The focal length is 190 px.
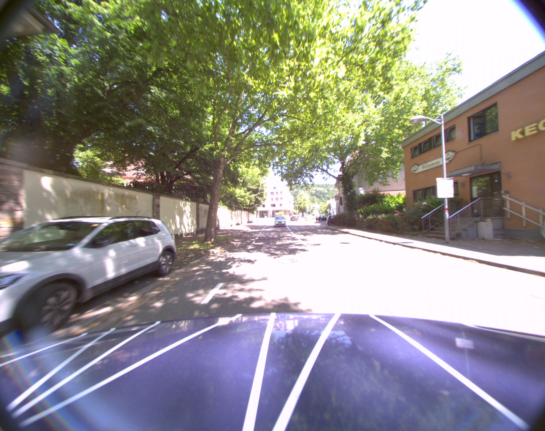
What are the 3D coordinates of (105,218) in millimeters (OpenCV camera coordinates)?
(-6772, 57, 7712)

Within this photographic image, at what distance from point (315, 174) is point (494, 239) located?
62.4 feet

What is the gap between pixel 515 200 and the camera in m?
8.71

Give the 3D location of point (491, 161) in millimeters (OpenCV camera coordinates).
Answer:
(10969, -2832, 9612)

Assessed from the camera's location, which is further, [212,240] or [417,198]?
[417,198]

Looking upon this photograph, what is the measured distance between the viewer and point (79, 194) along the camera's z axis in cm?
672

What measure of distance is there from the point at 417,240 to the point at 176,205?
1493 cm

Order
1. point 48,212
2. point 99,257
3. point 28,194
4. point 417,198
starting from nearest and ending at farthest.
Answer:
point 99,257
point 28,194
point 48,212
point 417,198

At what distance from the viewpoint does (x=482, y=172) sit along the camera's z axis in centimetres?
923

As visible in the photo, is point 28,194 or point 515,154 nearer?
point 28,194

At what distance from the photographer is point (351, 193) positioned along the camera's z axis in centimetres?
2066

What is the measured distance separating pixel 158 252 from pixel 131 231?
853mm

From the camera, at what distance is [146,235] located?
4637 mm

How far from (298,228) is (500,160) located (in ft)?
61.3

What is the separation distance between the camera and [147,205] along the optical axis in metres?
10.2

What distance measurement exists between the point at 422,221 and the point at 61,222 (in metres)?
16.4

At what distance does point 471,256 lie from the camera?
7008 millimetres

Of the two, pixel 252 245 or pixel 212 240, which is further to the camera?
pixel 252 245

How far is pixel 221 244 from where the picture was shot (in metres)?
10.9

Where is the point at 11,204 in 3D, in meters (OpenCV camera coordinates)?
(-6.84, -0.36, 4.99)

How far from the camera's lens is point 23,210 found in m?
5.24

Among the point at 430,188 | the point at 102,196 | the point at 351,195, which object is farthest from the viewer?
the point at 351,195

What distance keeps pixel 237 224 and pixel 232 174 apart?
14977 millimetres
